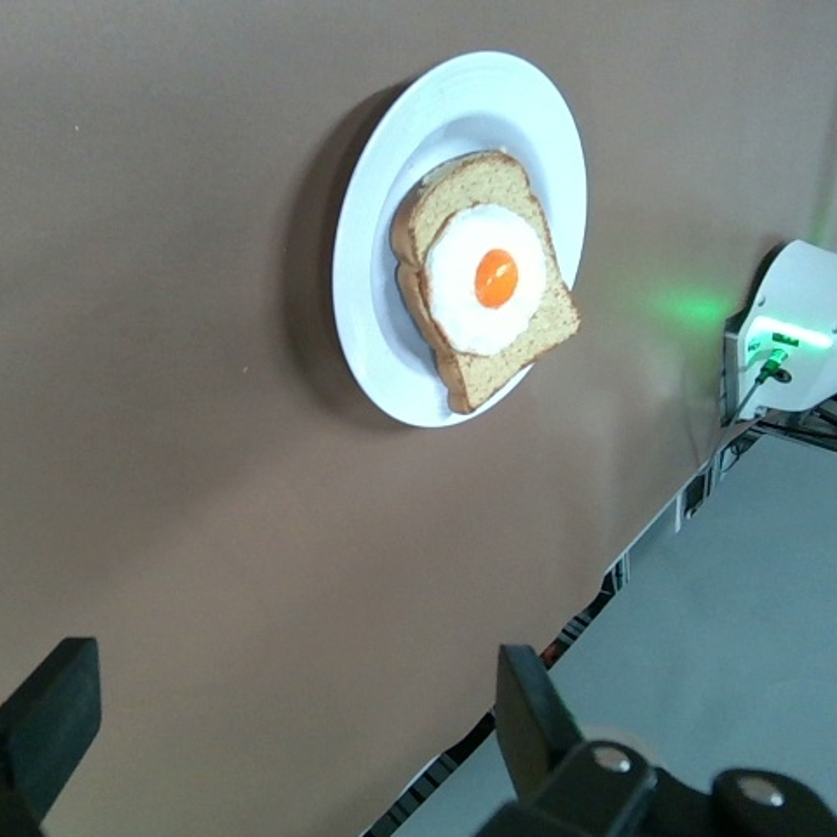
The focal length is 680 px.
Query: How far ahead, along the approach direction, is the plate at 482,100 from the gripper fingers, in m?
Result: About 0.228 m along the axis.
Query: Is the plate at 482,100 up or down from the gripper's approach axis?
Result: For pointing at the plate at 482,100, the required vertical shift in the tool frame is up.
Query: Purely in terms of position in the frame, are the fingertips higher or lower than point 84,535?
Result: The fingertips are lower in the frame.
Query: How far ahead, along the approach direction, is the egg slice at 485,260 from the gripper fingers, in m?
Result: About 0.249 m along the axis.
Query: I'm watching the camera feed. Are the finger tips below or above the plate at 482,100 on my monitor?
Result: In the photo, the finger tips are below the plate at 482,100.
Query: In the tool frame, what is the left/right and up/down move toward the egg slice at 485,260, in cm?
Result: You'd move 9.5 cm to the right and 13.9 cm up.
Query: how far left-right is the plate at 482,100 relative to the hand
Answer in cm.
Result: 8.7 cm to the right, more or less.
